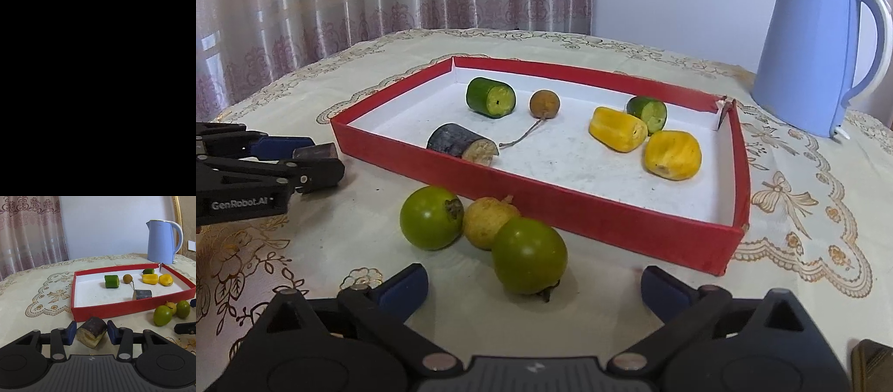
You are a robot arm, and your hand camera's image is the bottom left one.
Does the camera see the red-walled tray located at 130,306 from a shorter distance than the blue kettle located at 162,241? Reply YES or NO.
YES

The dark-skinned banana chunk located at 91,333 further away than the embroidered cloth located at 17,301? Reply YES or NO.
NO

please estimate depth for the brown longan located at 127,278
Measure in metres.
0.303 metres

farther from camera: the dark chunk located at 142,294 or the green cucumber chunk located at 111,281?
the green cucumber chunk

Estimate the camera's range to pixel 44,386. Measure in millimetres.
34 millimetres

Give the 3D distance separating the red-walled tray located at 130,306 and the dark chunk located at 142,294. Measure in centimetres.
3.5 centimetres

